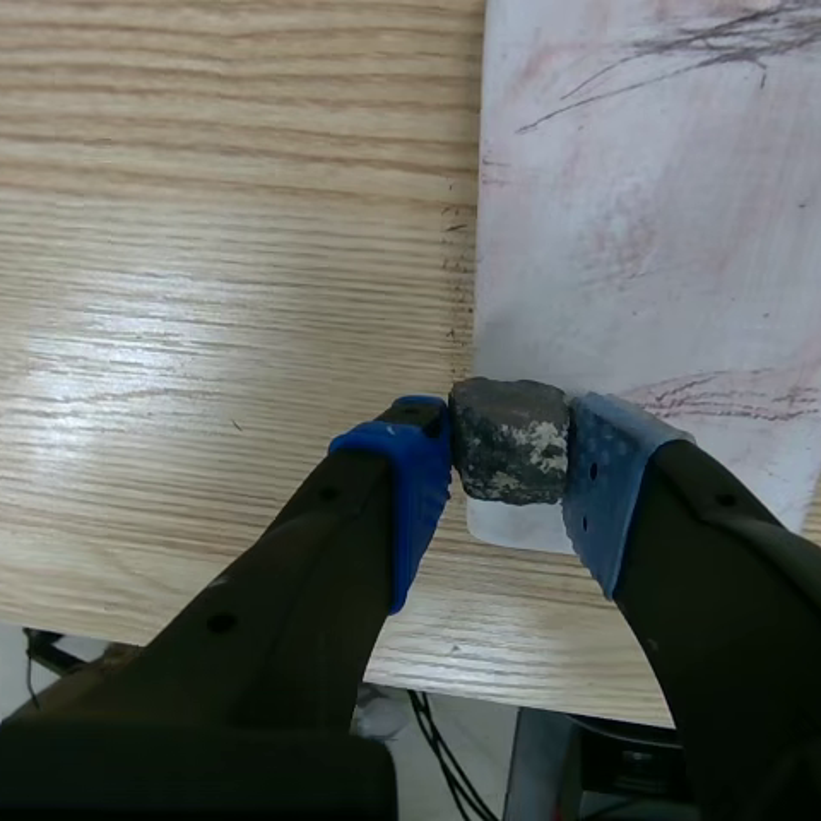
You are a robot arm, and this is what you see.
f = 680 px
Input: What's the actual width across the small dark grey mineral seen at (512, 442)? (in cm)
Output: Maybe 2.3 cm.
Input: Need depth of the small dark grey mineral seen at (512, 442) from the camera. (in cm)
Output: It's roughly 12.6 cm from the lens.
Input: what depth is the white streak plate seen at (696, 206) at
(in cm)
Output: The depth is 10.0 cm.
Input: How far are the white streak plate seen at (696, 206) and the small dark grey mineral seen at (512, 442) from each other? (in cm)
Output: 5.1 cm
